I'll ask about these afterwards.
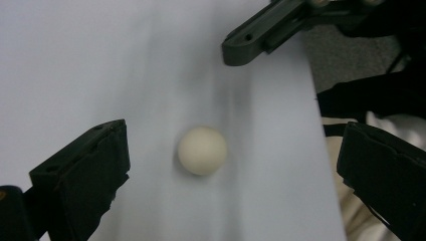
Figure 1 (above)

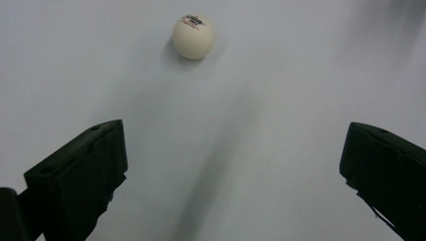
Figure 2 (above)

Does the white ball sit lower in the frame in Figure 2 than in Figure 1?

No

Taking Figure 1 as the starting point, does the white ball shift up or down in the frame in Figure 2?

Up

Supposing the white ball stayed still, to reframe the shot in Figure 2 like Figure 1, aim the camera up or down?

Up

